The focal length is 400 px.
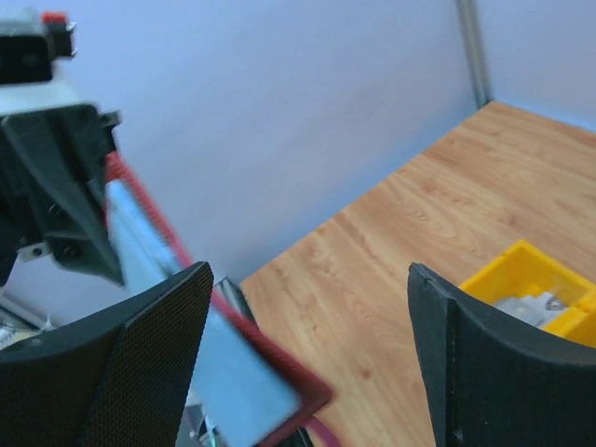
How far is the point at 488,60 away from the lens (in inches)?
32.95

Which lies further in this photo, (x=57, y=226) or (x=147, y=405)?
(x=57, y=226)

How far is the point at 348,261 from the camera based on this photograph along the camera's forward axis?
0.757 metres

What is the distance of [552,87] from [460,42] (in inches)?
8.31

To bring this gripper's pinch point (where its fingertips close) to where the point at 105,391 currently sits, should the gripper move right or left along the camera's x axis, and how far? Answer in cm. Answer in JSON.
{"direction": "left", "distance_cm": 4.2}

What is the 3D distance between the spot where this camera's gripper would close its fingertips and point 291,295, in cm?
62.7

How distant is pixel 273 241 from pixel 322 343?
291 mm

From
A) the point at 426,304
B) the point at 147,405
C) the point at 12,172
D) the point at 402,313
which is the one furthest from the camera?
the point at 402,313

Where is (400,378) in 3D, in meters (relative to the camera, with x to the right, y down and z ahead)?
(0.147, 0.220, 0.559)

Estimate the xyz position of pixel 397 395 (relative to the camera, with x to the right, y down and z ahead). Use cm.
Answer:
(13.8, 23.8, 54.5)

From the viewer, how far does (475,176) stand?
752mm

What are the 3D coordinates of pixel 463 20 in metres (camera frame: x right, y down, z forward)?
(0.342, -0.418, 0.797)

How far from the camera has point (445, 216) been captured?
0.719 meters

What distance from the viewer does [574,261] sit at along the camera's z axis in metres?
0.551

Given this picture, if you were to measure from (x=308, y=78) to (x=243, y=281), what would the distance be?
16.82 inches

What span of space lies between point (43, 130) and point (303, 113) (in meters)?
0.565

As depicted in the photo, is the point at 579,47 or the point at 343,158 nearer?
the point at 579,47

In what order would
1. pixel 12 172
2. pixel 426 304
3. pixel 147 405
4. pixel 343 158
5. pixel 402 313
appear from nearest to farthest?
1. pixel 147 405
2. pixel 426 304
3. pixel 12 172
4. pixel 402 313
5. pixel 343 158

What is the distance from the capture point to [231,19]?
2.118 ft

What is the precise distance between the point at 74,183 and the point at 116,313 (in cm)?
18.0

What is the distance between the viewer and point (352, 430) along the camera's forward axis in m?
0.542

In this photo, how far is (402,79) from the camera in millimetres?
816

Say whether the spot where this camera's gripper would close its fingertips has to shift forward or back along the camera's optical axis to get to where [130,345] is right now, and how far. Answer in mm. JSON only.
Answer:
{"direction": "back", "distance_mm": 59}

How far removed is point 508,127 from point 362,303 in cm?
48.6

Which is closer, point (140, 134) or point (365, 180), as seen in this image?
point (140, 134)

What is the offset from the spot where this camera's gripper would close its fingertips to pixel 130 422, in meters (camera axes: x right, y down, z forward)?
(-0.041, 0.025, -0.058)

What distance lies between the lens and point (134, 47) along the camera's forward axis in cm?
61.6
